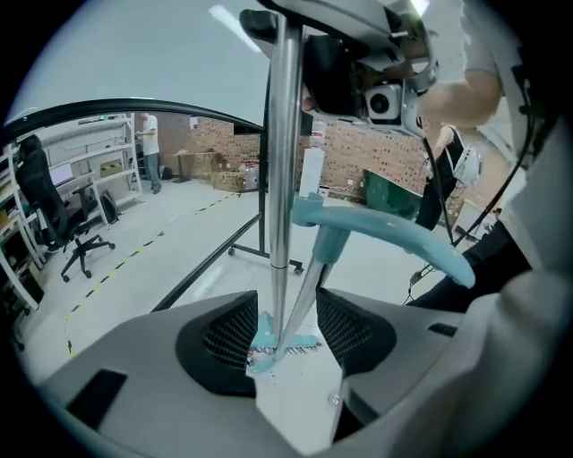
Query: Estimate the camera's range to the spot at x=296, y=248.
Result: The camera is 1136 mm from the spot at x=296, y=248.
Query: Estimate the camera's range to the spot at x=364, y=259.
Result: The camera is 1067 mm from the spot at x=364, y=259.
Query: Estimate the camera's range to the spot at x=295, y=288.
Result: The camera is 791 mm from the spot at x=295, y=288.
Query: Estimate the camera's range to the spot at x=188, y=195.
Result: The camera is 2039 mm from the spot at x=188, y=195.
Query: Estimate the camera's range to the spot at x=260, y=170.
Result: The camera is 634 mm from the spot at x=260, y=170.
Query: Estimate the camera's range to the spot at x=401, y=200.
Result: The camera is 1734 mm from the spot at x=401, y=200.
